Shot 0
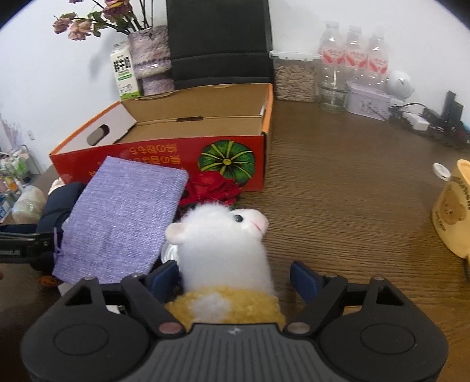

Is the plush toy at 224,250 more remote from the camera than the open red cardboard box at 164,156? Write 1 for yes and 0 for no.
0
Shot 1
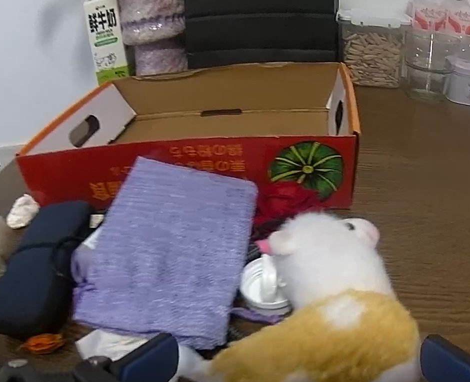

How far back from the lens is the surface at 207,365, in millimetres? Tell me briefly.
Looks like 166 mm.
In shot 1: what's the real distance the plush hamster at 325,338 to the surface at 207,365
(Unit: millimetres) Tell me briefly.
Estimated: 61 mm.
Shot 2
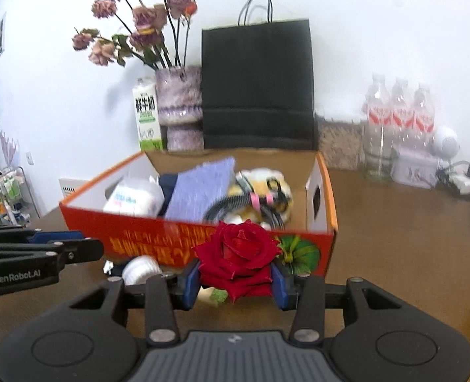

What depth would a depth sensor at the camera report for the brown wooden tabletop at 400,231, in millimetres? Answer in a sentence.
The camera is 287 mm from the brown wooden tabletop at 400,231.
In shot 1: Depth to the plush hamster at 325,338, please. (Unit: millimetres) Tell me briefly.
Roughly 144 mm.
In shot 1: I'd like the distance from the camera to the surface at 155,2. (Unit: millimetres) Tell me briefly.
Estimated at 590 mm.
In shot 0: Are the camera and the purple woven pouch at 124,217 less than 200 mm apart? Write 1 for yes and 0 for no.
1
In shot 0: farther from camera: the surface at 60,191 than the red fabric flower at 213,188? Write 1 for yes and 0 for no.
1
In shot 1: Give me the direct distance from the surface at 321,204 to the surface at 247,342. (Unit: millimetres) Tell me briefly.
roughly 171 mm
